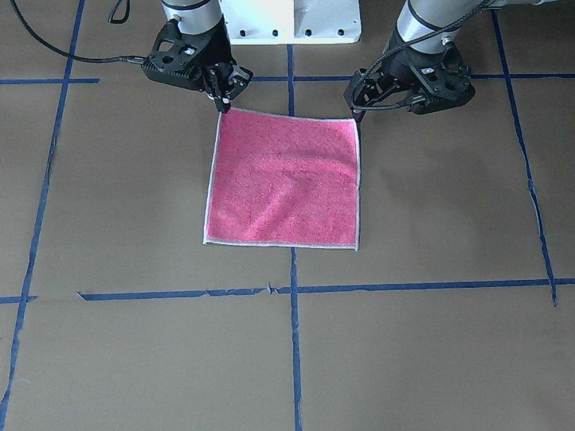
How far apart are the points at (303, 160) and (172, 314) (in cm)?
32.3
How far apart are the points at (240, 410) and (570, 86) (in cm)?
80.9
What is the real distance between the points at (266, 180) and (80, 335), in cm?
36.6
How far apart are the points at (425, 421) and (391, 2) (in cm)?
78.0
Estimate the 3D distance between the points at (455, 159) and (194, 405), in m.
0.57
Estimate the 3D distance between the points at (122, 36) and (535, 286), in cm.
84.8
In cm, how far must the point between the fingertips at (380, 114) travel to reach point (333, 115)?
13.6
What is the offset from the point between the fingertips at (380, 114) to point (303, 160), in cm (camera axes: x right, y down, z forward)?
-12.4, 6.4, 6.3
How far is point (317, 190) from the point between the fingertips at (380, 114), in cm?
15.9
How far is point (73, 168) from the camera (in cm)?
90.4
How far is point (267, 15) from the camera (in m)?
1.04
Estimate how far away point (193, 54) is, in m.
0.74
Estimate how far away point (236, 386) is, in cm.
77.6
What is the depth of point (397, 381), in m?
0.79
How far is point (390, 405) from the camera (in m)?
0.78
